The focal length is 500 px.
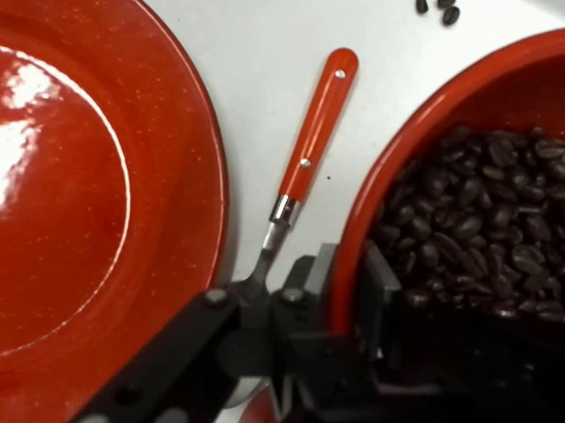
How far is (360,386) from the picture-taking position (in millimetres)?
89

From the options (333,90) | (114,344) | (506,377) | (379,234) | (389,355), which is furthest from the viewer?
(333,90)

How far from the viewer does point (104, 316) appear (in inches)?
9.49

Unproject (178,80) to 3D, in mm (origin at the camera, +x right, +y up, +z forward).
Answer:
(-50, 63, 237)

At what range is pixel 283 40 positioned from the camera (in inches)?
10.61

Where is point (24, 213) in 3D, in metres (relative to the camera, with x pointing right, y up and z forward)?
(-0.130, -0.001, 0.242)

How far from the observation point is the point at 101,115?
0.248m

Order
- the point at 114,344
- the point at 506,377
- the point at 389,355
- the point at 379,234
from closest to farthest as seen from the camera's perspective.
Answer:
the point at 506,377, the point at 389,355, the point at 379,234, the point at 114,344

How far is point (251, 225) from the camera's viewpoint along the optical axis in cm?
26.1

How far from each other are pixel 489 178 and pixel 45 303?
8.23 inches

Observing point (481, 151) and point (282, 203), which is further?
point (282, 203)

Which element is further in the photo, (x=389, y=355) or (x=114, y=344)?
(x=114, y=344)

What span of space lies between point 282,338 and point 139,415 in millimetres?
36

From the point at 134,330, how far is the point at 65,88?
0.127m

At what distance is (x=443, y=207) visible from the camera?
174 millimetres

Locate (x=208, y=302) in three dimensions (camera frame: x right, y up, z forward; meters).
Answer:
(-0.018, -0.022, 0.120)

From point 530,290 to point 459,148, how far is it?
5.3 cm

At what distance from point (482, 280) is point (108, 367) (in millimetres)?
170

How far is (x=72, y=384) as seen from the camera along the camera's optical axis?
0.233m

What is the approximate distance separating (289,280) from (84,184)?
145mm

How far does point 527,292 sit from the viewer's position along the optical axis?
0.171 meters

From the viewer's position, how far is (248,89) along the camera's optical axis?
265mm
